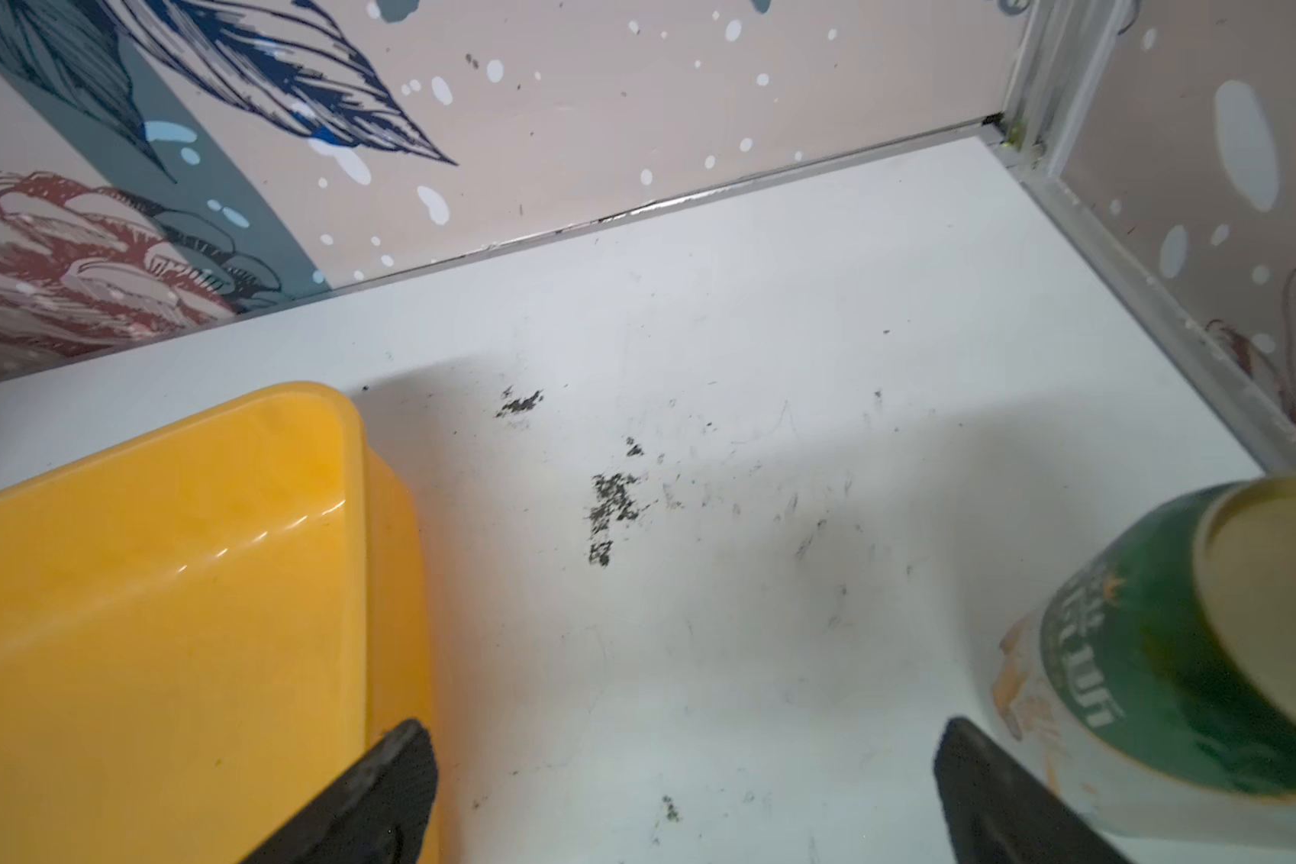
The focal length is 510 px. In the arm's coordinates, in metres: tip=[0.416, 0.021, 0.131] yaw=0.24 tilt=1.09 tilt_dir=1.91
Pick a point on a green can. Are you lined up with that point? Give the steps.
Green can: pixel (1224, 634)
Where the gripper would land, going straight down: (740, 793)
Offset right in the image ≈ 0.097 m
Offset up in the image ≈ 0.015 m
Image right, in the arm's axes = (cos(yaw), sin(yaw)) = (cos(0.24), sin(0.24)) = (0.971, 0.238)
Image up, in the arm's axes = (-sin(yaw), cos(yaw)) = (-0.238, 0.971)
Move = offset right · image right + offset up · image up = 0.097 · (0.971, 0.238) + 0.015 · (-0.238, 0.971) = (0.091, 0.038) m
Goal = tip + move = (0.416, 0.021) + (0.091, 0.038) = (0.507, 0.059) m
Length of the move = √(0.091² + 0.038²) = 0.099 m
Lined up (within 0.02 m)? 0.099 ≥ 0.02, so no
